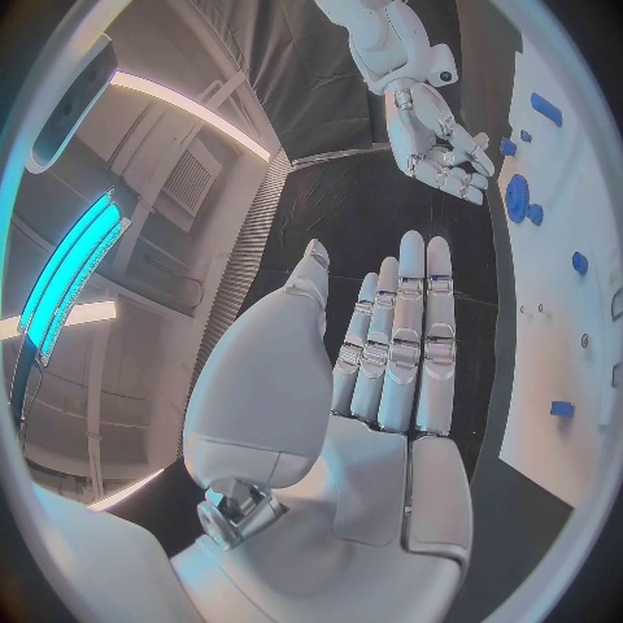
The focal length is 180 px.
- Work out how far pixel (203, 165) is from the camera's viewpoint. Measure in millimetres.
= 1542
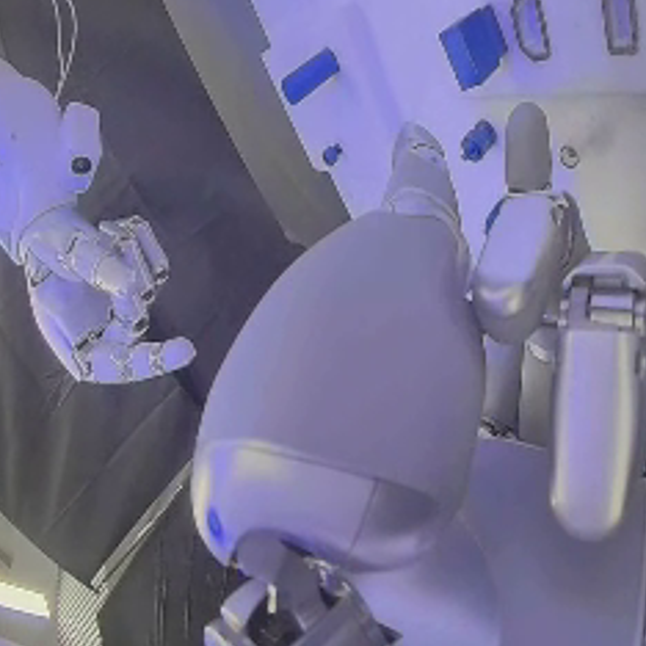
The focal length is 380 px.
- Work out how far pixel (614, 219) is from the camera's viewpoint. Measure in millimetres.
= 136
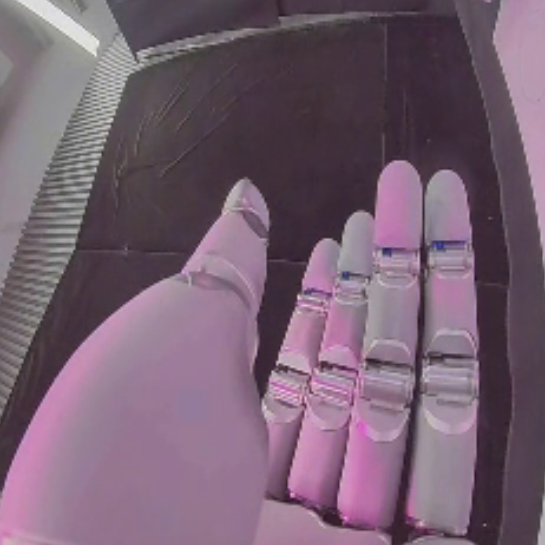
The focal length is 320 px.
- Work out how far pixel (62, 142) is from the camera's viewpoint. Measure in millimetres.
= 1345
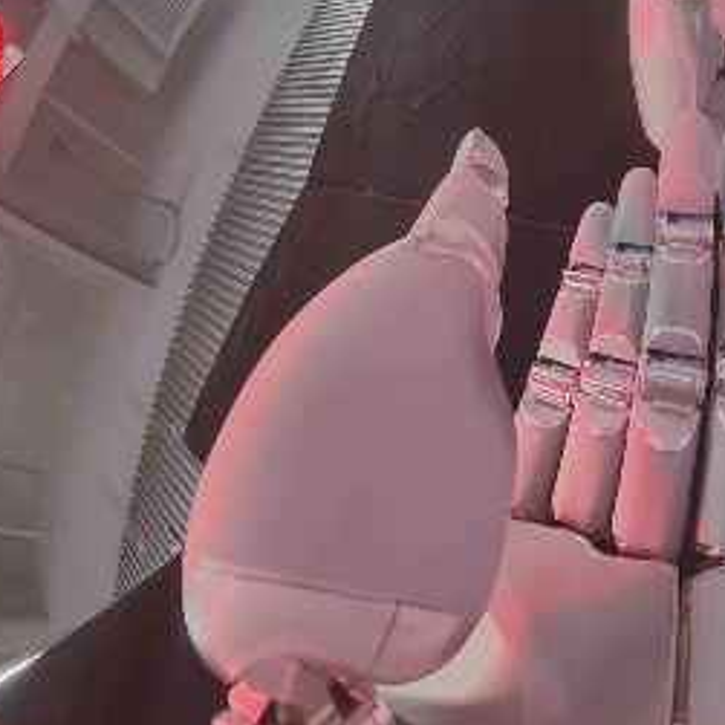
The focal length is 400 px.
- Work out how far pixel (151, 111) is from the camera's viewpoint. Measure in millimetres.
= 1794
